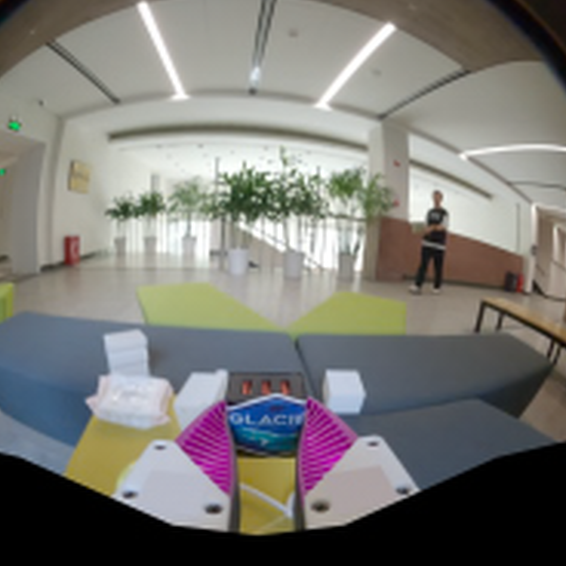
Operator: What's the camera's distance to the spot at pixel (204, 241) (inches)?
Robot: 220.5
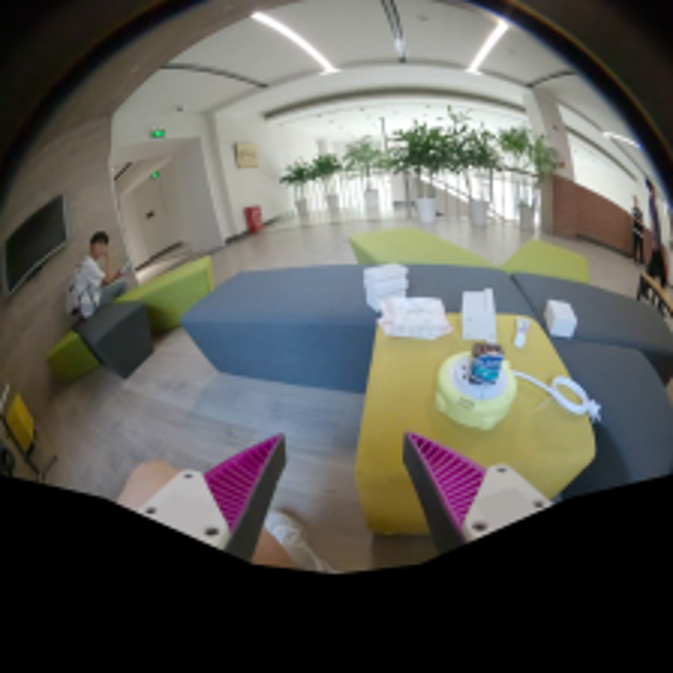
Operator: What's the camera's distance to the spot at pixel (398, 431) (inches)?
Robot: 14.1
